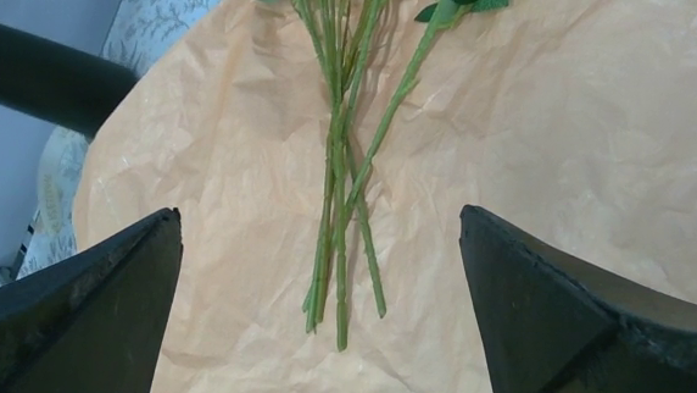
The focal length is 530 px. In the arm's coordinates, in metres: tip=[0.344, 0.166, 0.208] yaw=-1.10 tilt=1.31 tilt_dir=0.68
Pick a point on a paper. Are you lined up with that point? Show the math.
Paper: pixel (617, 115)
Where the gripper would land if lowered vertically: (530, 280)
Offset right in the image ≈ 0.058 m
Offset up in the image ≈ 0.076 m
Image right, in the arm's axes = (cos(yaw), sin(yaw)) = (cos(-1.10), sin(-1.10)) = (0.454, -0.891)
Image up, in the arm's axes = (-sin(yaw), cos(yaw)) = (0.891, 0.454)
Move = offset right · image right + offset up · image up = 0.058 · (0.454, -0.891) + 0.076 · (0.891, 0.454) = (0.094, -0.017) m
New position = tip + move = (0.344, 0.166) + (0.094, -0.017) = (0.438, 0.149) m
Distance to move = √(0.094² + (-0.017)²) = 0.096 m
Lined up (within 0.02 m)? 0.096 ≥ 0.02, so no
